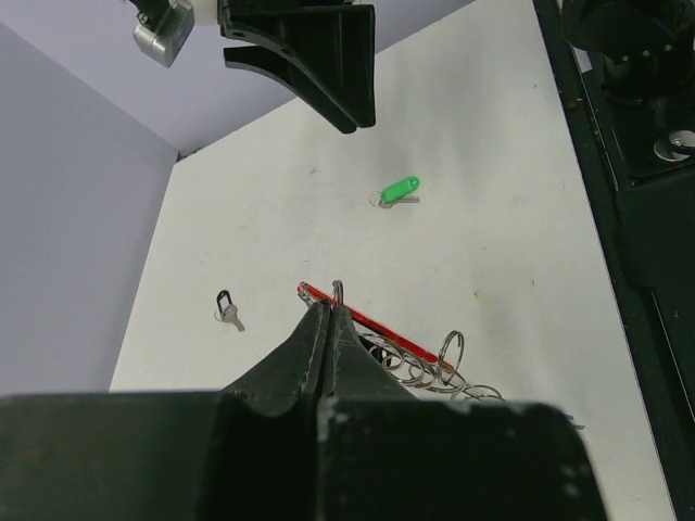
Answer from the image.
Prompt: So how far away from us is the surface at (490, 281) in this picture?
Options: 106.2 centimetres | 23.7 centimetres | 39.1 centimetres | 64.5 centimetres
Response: 39.1 centimetres

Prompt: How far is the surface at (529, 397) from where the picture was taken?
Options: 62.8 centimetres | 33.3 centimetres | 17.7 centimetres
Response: 33.3 centimetres

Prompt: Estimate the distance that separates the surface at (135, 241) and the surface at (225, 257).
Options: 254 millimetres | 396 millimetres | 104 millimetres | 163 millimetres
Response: 254 millimetres

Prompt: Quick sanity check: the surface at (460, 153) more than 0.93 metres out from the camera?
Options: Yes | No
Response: No

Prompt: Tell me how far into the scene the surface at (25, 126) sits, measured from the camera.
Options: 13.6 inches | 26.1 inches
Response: 26.1 inches

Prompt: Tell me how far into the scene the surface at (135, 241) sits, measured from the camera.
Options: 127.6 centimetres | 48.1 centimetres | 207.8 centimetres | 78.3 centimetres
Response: 78.3 centimetres

